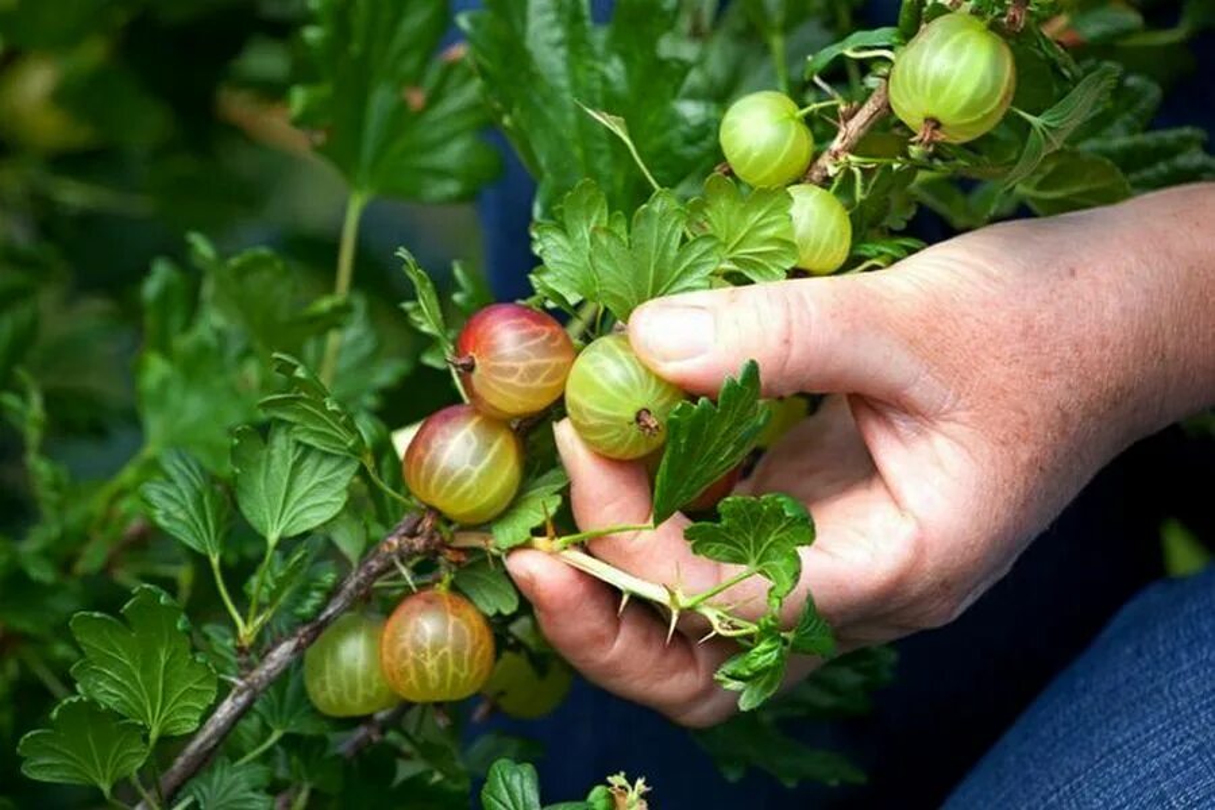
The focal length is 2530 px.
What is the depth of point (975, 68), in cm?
47.9
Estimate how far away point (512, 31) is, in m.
0.575
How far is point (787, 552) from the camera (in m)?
0.479
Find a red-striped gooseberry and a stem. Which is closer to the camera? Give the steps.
Red-striped gooseberry: pixel (465, 465), depth ≈ 49.1 cm
Stem: pixel (343, 280), depth ≈ 67.9 cm
Depths: 49.1 < 67.9
Closer to the camera: red-striped gooseberry
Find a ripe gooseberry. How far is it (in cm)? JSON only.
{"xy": [953, 80], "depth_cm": 47.8}
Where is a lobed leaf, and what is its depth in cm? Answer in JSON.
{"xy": [708, 440], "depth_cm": 47.2}
